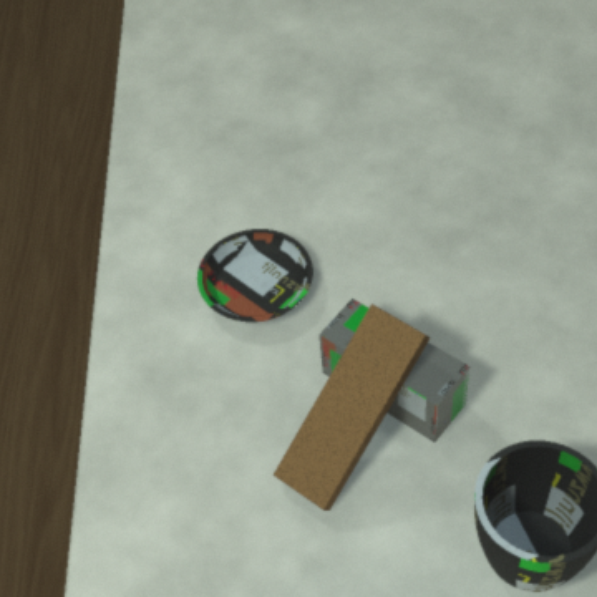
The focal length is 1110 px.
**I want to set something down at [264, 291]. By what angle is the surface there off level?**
~0 degrees

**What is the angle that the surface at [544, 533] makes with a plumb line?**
~90 degrees

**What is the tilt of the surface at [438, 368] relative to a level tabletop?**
~0 degrees

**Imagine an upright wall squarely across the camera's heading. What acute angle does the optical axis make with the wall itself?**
~36 degrees

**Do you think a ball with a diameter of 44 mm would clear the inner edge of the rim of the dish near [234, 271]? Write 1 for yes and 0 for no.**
1

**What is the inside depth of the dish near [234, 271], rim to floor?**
~11 mm

